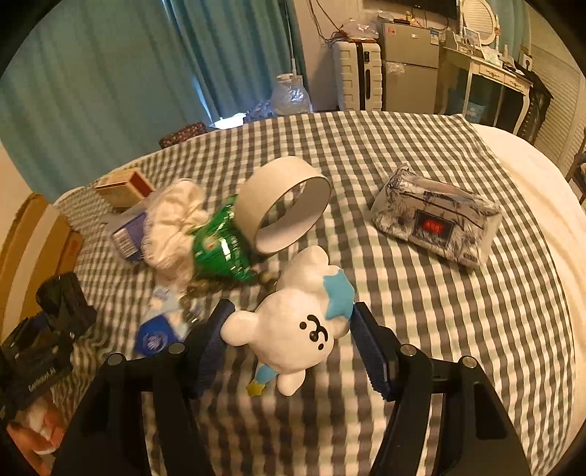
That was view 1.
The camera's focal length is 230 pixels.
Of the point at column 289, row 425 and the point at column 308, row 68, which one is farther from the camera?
The point at column 308, row 68
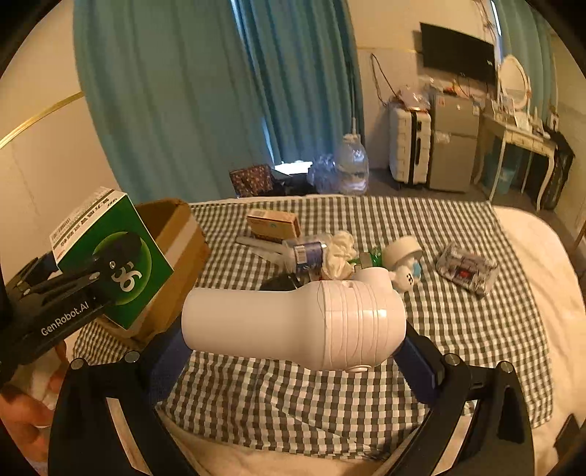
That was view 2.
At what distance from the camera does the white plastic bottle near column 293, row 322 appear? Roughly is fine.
8cm
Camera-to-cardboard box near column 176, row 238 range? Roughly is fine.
36cm
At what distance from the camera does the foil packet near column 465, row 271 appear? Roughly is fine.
29cm
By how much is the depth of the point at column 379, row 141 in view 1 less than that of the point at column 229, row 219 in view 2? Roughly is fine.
29cm
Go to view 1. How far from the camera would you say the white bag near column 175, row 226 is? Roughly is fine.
17cm
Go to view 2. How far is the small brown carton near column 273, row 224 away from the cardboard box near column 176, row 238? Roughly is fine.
18cm
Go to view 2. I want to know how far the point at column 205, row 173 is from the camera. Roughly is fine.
116cm
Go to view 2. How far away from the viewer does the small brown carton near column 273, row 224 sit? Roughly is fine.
41cm
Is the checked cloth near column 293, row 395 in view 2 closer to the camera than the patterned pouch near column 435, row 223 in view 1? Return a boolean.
False
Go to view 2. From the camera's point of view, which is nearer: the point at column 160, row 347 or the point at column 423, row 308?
The point at column 160, row 347
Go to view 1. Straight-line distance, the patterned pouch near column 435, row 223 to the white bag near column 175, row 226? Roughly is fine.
22cm
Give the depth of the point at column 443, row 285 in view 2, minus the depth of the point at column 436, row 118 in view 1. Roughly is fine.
5cm
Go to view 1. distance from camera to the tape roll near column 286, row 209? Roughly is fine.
21cm
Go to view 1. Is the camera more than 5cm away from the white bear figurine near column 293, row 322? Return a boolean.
True
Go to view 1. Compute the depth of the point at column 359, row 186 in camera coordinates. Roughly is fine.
21cm
